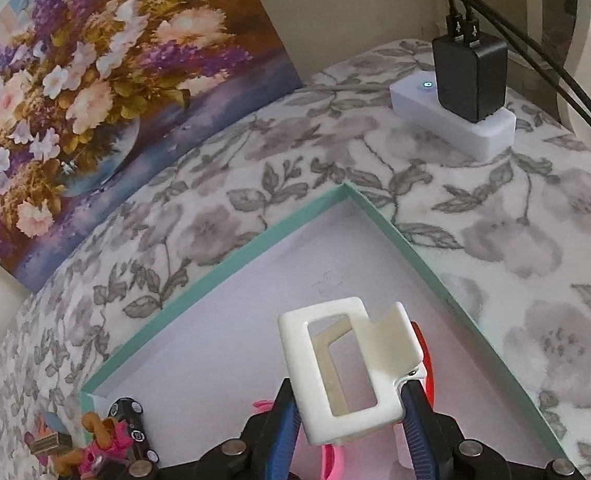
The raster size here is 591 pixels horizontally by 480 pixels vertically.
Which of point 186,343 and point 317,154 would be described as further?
point 317,154

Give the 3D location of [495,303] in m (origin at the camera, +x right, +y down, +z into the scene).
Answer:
(0.115, 0.033, 0.157)

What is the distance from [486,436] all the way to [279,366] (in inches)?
5.11

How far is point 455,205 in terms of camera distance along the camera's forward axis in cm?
20.5

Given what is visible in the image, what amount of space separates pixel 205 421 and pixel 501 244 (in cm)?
23.1

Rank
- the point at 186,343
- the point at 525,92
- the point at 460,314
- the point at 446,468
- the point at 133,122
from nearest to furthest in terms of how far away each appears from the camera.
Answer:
the point at 446,468, the point at 460,314, the point at 186,343, the point at 525,92, the point at 133,122

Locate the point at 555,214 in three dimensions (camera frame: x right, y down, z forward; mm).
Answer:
(177, -28, 170)

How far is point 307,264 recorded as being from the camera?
22.1cm

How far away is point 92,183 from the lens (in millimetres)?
395

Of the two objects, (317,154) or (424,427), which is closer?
(424,427)

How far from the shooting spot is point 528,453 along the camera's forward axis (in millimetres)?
102

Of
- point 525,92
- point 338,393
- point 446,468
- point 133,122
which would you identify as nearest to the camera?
point 446,468

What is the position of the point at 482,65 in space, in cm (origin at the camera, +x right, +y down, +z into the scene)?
(11.4, -12.4, 16.3)

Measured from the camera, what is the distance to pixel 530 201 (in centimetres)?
18.3

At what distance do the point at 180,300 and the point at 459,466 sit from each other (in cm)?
20.7

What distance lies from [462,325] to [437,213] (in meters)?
0.089

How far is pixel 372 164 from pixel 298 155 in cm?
7.7

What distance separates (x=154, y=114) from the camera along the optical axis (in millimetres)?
366

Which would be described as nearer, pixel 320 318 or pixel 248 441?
pixel 248 441

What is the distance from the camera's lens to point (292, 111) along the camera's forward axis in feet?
1.172

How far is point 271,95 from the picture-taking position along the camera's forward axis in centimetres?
38.7

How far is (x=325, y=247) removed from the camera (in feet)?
0.732

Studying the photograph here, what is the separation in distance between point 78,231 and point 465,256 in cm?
52.0
